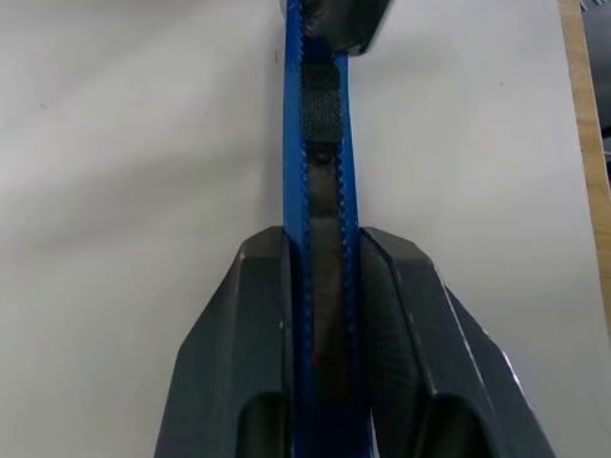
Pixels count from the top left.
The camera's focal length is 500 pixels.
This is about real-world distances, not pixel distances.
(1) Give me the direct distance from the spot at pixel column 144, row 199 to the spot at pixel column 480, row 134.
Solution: 9 cm
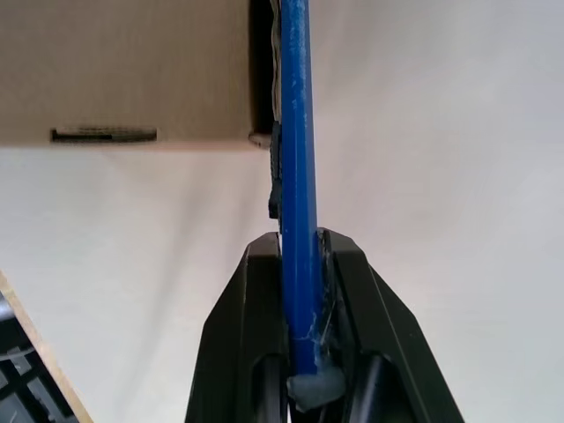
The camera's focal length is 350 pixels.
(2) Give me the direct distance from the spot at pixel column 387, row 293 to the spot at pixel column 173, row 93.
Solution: 8 cm
